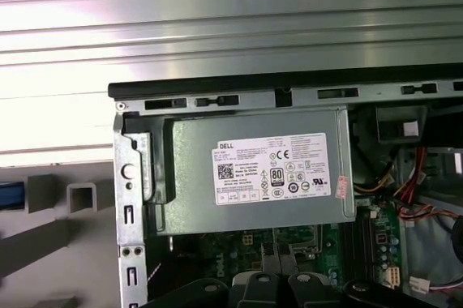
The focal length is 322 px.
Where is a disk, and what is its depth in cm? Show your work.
Pixel: (9, 195)
Edge pixels: (12, 182), (12, 209)
Apparent size = 209 − 182 = 27 px
True size ≈ 2.6 cm
Distance = focal length × true size ÷ apparent size = 322 × 2.6 ÷ 27 = 31.0 cm
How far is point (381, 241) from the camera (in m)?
0.35
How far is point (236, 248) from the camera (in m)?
0.35
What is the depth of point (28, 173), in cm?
36.4
